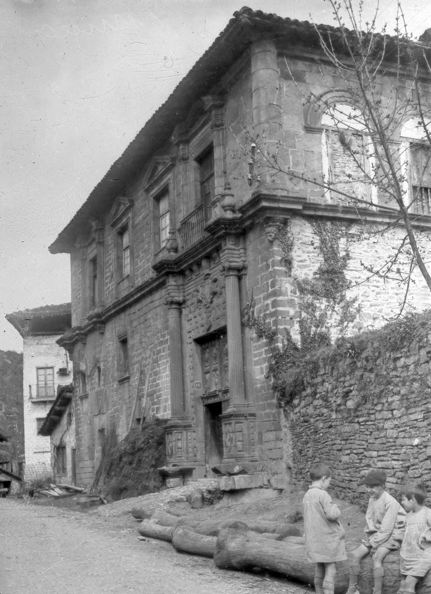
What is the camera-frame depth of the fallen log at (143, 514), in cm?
1301.6
